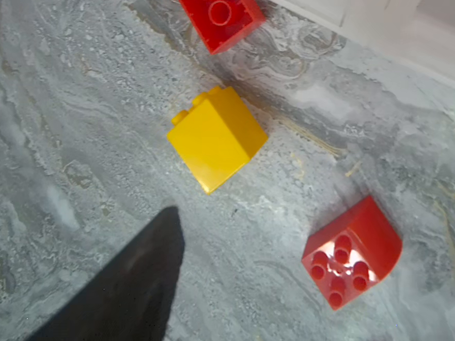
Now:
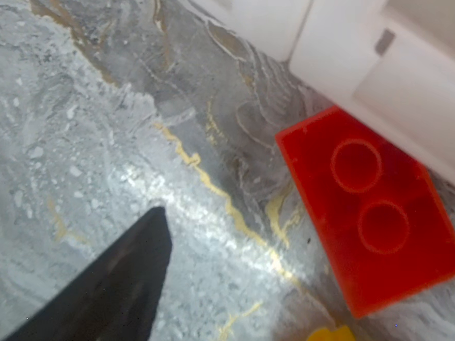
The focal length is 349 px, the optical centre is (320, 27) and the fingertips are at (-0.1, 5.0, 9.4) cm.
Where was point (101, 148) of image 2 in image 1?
[99, 22]
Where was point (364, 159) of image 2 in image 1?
out of view
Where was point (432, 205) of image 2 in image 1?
out of view
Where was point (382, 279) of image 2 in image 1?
[222, 36]
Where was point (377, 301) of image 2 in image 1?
[220, 45]
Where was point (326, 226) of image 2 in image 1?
[194, 16]
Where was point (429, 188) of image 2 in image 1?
out of view
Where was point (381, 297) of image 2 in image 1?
[222, 42]
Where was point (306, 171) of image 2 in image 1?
out of view
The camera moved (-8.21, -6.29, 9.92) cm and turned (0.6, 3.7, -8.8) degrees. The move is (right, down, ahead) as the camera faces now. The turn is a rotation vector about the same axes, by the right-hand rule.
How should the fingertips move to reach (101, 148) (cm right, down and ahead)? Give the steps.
In image 1: (99, 22)
Lens distortion: small
With the camera's turn undone = (99, 22) rotated by (-0.6, -3.7, 8.8) degrees = (70, -12)
Shift in y = -12 - 148 = -160 px
Pixels from centre = -12 - 27 = -39 px
Depth = (focal length * move down - pixels from centre * move ahead) / shift = (349 * (-6.29) - (-39) * 9.92) / (-160) = (-2195.21 - (-386.88)) / (-160) = -1808.33 / (-160) = 11.3 cm
Right of the camera: about -7.1 cm
Down from the camera: about 3.7 cm
From the fingertips = (right, down, depth) - fingertips = (-7.1, 3.7, 11.3) - (-0.1, 5.0, 9.4) = (-7.0, -1.3, 1.9) cm
Would the fingertips close on that exact spot? no
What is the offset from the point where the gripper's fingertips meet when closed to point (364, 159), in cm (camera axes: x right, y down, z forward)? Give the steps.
In image 1: out of view, so can't triangulate
Estimated depth: about 9.2 cm
Right of the camera: about 1.2 cm
Down from the camera: about 3.2 cm
From the fingertips = (right, down, depth) - fingertips = (1.2, 3.2, 9.2) - (-0.1, 5.0, 9.4) = (1.3, -1.8, -0.2) cm
Would the fingertips close on that exact spot? maybe
